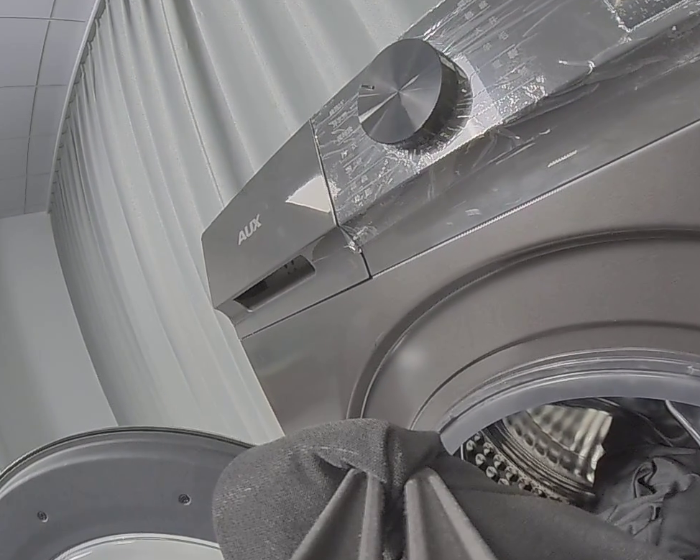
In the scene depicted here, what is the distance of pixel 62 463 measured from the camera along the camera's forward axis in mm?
244

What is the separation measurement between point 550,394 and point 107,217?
100.25 inches

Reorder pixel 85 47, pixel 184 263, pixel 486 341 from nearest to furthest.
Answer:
1. pixel 486 341
2. pixel 184 263
3. pixel 85 47

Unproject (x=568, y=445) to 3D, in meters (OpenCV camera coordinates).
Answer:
(0.328, 0.257, 0.487)

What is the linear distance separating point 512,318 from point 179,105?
4.855 feet

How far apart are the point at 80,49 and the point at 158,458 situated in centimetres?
306.2

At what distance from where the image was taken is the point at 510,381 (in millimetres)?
207

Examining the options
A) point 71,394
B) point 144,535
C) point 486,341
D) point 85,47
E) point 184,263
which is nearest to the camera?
point 486,341

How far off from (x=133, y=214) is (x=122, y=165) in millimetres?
282

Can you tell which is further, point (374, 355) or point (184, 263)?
point (184, 263)

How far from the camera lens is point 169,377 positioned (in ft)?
6.246

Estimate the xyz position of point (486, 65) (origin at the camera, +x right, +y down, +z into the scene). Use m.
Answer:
(0.065, -0.105, 0.158)

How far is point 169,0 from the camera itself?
122.6cm

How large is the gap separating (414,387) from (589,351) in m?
0.126

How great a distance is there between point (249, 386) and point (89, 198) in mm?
2045

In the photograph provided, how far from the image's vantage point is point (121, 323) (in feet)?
7.618

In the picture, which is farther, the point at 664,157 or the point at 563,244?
the point at 563,244

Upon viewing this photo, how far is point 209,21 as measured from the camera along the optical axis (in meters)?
1.085

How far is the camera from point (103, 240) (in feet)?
7.355

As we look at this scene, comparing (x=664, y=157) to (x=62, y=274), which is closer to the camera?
(x=664, y=157)

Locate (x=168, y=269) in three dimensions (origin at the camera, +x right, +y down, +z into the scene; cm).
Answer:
(-81.4, -4.1, 160.1)

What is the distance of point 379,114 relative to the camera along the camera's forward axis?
19.3 centimetres

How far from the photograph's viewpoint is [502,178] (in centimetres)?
17.1
